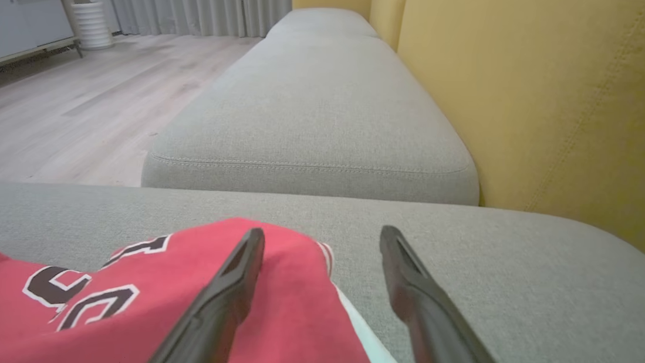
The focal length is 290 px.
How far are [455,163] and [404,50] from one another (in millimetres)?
866

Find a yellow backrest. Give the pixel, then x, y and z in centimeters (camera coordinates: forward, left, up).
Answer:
(557, 95), at (36.4, -28.9, 10.5)

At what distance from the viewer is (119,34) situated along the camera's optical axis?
3.269 m

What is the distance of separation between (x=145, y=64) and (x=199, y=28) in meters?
1.232

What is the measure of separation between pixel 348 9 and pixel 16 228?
8.153 feet

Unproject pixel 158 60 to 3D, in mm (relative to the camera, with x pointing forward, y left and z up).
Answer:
(2312, 1274, 936)

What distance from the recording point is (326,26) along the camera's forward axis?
1.380m

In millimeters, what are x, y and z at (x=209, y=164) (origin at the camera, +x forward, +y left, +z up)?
(434, 169, 25)

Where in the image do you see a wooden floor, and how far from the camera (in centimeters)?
[58, 114], 140.7 centimeters

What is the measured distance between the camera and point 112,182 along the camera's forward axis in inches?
36.58

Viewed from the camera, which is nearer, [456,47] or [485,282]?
[485,282]

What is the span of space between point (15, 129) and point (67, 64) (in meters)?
1.287

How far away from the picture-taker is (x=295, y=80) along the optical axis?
0.657 metres

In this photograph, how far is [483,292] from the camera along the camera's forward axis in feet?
0.667

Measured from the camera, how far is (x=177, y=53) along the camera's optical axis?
254.2 centimetres

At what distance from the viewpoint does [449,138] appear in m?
0.502

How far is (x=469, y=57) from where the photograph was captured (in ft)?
1.968

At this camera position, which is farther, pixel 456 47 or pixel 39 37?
pixel 39 37

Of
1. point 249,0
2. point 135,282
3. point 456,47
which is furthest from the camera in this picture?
point 249,0
